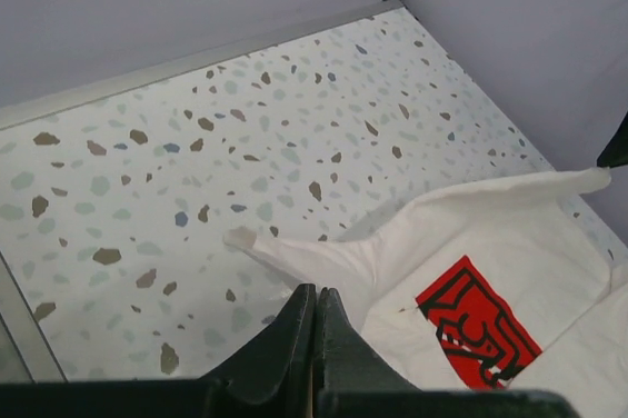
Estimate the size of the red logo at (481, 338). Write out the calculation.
Actual size ≈ 13.3 cm
Opposite edges: (434, 282), (513, 376)
Size in pixels = sqrt((513 - 434)^2 + (376 - 282)^2) = 123 px
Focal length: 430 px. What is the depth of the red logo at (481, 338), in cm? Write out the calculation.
Distance = focal length * actual size / size in pixels = 430 * 13.3 / 123 = 46.5 cm
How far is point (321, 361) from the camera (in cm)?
8.4
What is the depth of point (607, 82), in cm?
63.6
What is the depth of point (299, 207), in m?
0.467
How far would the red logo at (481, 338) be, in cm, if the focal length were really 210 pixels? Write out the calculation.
Distance = focal length * actual size / size in pixels = 210 * 13.3 / 123 = 22.7 cm
